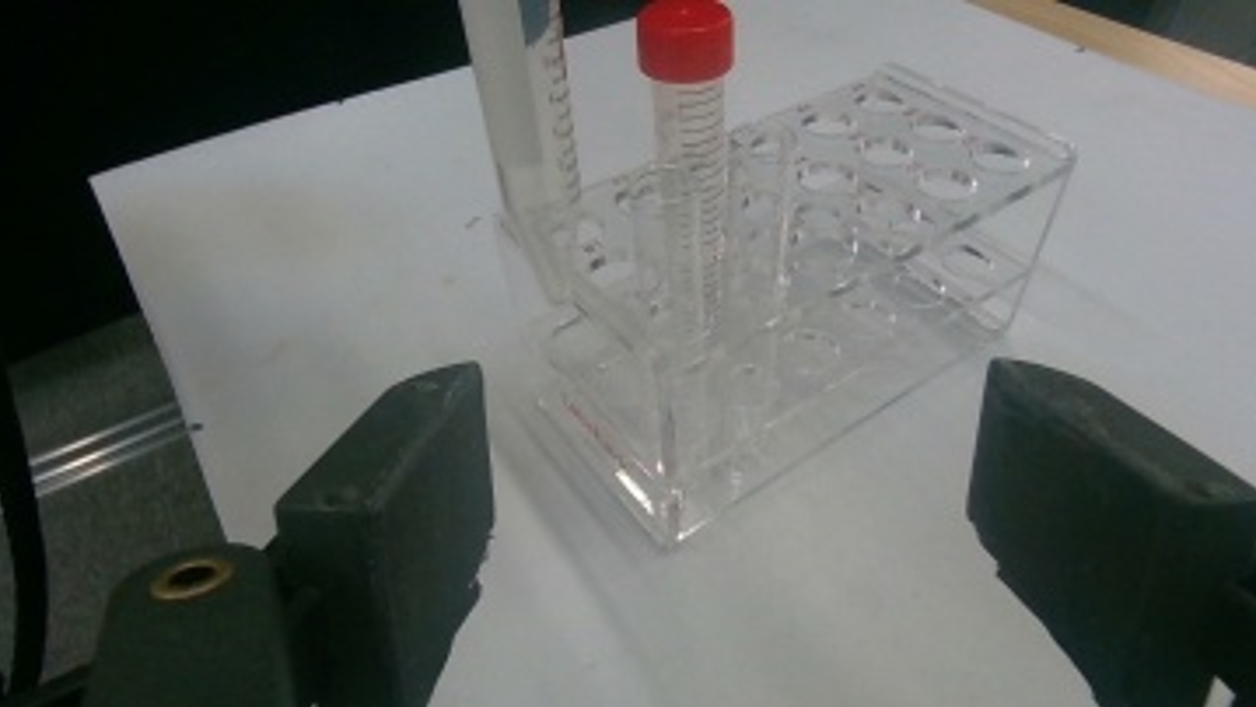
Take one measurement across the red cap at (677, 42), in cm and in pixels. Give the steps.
True size: about 2.0 cm
Opposite edges: (638, 42), (732, 42)
Size in pixels = 732 - 638 = 94 px
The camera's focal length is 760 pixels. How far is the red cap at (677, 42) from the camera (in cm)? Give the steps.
Distance = focal length * true size / size in pixels = 760 * 2.0 / 94 = 16.2 cm
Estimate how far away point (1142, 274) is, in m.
0.299
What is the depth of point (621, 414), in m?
0.208
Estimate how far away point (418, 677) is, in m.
0.076
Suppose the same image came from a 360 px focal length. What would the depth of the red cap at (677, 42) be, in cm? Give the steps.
Distance = focal length * true size / size in pixels = 360 * 2.0 / 94 = 7.7 cm
